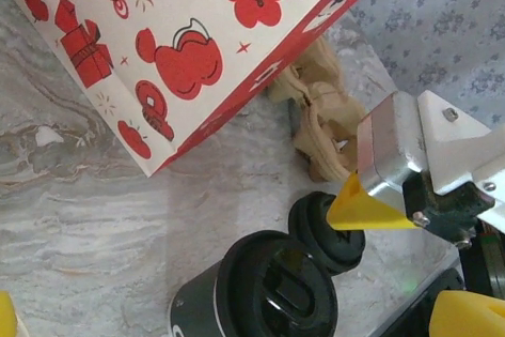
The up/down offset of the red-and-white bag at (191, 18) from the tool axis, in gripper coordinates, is 37 millimetres up.
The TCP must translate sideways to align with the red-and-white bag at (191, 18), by 19 millimetres to the left.
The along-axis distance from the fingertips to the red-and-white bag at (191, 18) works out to 198 millimetres.
